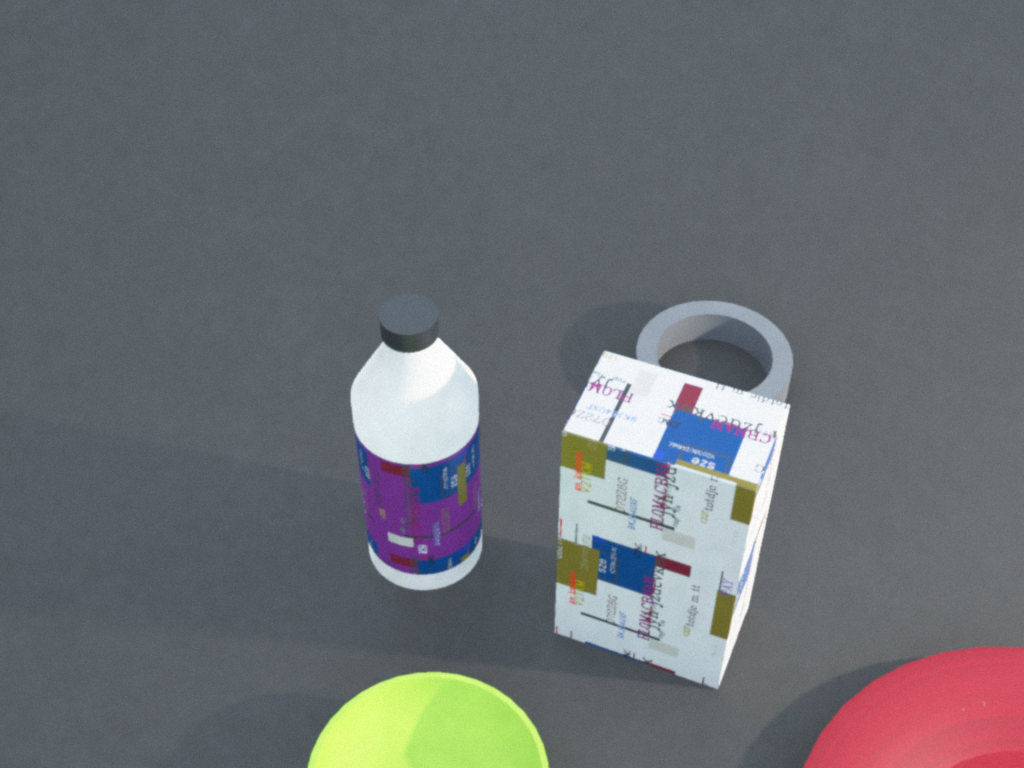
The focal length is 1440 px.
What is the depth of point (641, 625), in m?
0.780
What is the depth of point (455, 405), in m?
0.747
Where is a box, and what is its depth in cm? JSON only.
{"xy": [663, 514], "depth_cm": 70.6}
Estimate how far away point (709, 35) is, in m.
1.235
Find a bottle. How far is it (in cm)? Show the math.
Position in the image: (418, 450)
Opposite edges: (356, 443), (479, 439)
Apparent size = √((479 − 356)² + (443 − 439)²) = 123 px
Real size ≈ 6.6 cm
Distance from the camera = focal length × real size / apparent size = 1440 × 6.6 / 123 = 77.3 cm
